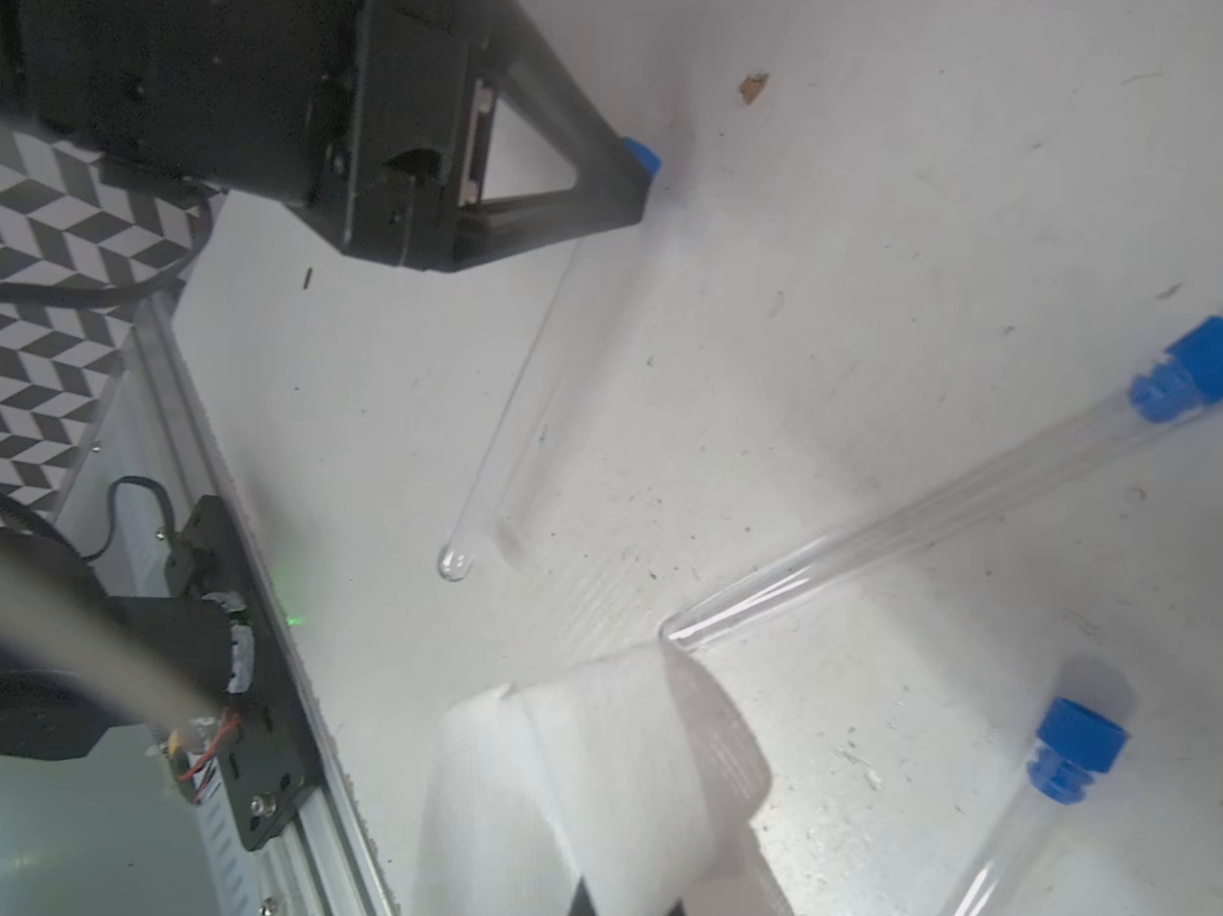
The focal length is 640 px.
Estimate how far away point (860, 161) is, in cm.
20.3
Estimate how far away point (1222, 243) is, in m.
0.15
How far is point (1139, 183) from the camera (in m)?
0.16
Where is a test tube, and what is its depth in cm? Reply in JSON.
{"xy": [1209, 363], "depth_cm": 14.6}
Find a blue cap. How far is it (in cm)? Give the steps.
Pixel: (1080, 736)
Opposite edges: (1049, 797), (1093, 712)
Size in pixels = sqrt((1093 - 1049)^2 + (797 - 712)^2) = 96 px
True size: about 2.2 cm
Depth = focal length * true size / size in pixels = 640 * 2.2 / 96 = 14.7 cm
